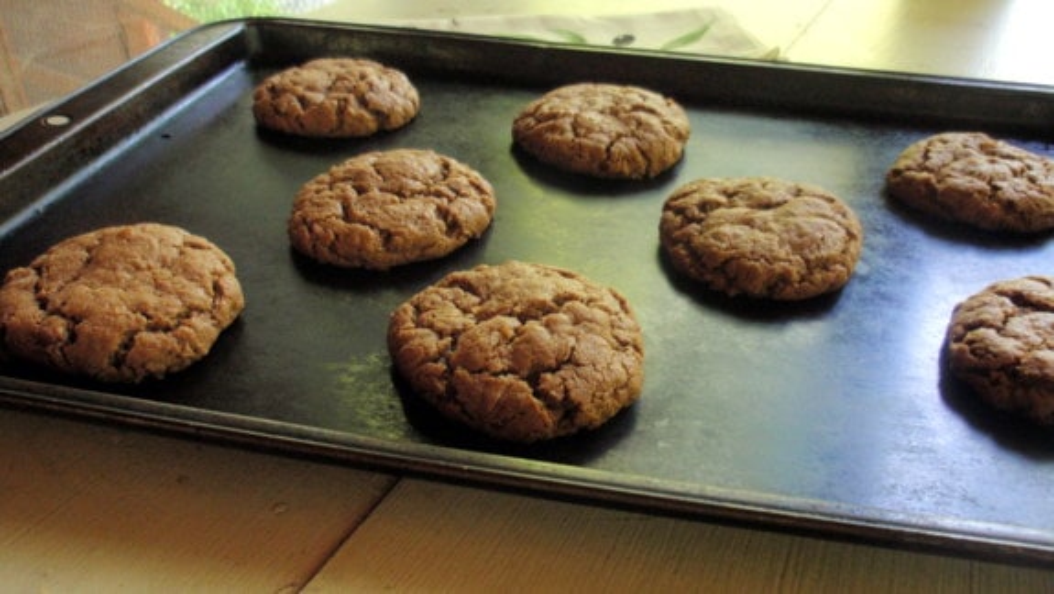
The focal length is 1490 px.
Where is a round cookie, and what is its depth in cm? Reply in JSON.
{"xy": [519, 351], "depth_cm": 42.9}
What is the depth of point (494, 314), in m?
0.446
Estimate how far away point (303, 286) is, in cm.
48.7
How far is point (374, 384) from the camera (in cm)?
44.0
